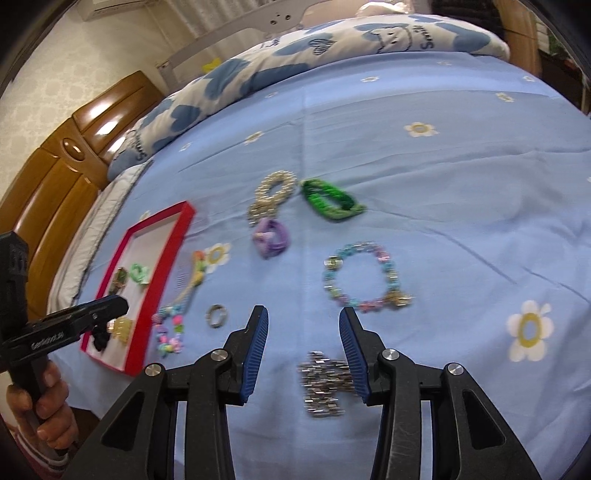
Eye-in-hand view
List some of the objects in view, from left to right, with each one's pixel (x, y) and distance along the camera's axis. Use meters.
- green hair tie: [139, 274]; 0.293 m
- red box: [154, 242]; 0.359 m
- colorful beaded bracelet: [176, 309]; 0.237 m
- ring: [223, 316]; 0.211 m
- purple hair tie: [271, 238]; 0.230 m
- colorful beaded bracelet: [315, 191]; 0.257 m
- silver metal bracelet: [322, 377]; 0.146 m
- colorful beaded bracelet: [394, 297]; 0.161 m

